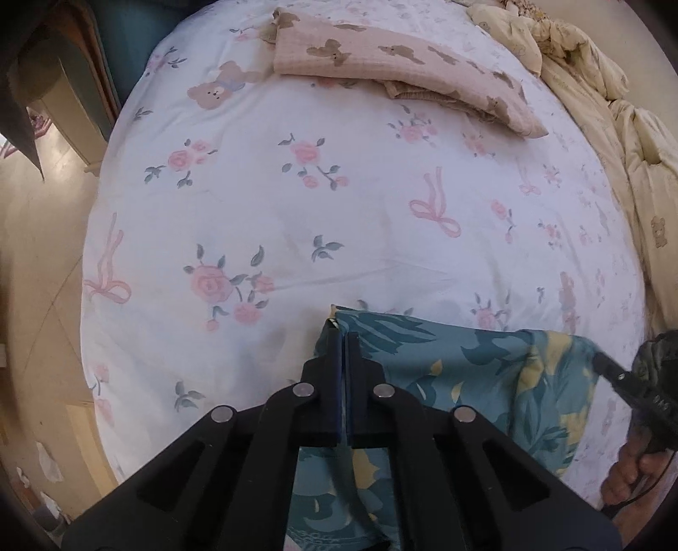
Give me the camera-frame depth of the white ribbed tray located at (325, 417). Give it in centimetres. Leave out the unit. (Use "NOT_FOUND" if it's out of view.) NOT_FOUND
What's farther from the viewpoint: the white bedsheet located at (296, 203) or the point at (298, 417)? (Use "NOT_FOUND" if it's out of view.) white bedsheet located at (296, 203)
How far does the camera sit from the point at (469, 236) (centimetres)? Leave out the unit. 20.6
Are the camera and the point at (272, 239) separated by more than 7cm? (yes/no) yes
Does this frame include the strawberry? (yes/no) no
